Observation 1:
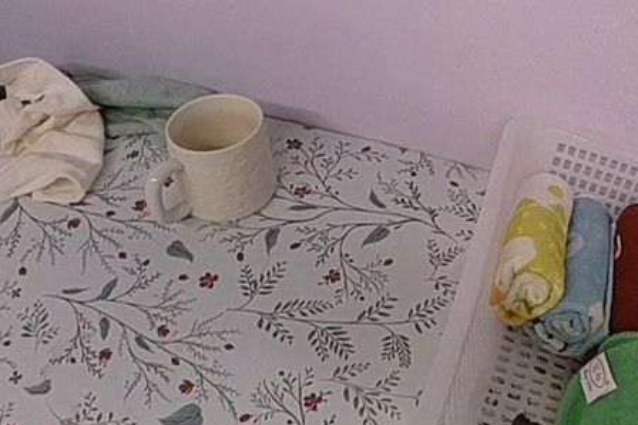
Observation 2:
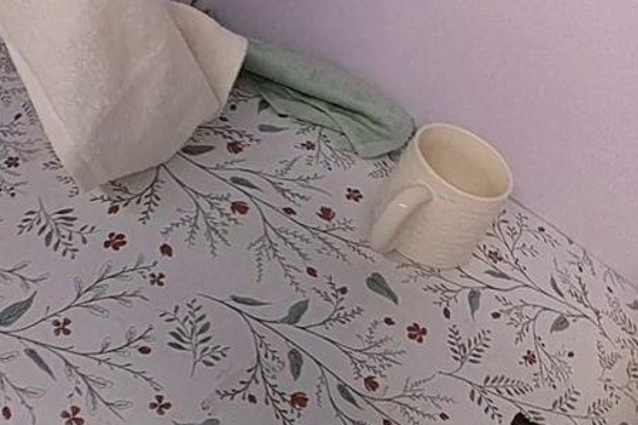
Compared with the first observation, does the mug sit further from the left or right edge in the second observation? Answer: Left.
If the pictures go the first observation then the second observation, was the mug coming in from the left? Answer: Yes.
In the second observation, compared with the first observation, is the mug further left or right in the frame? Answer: Right.
